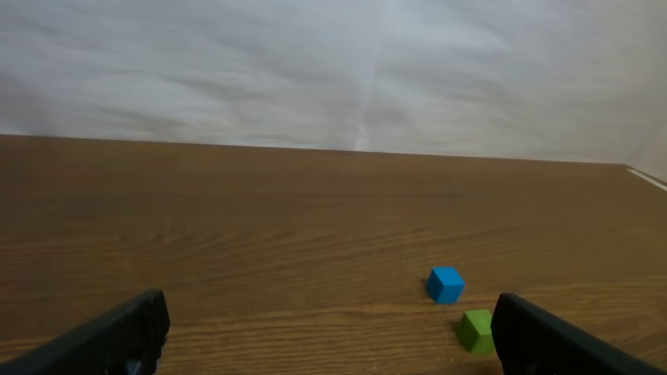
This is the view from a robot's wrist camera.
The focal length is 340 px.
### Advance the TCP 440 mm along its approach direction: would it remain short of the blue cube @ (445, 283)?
No.

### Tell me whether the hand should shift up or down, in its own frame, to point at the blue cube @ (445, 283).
It's down.

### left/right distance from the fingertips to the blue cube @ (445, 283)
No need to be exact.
110 mm right, roughly.

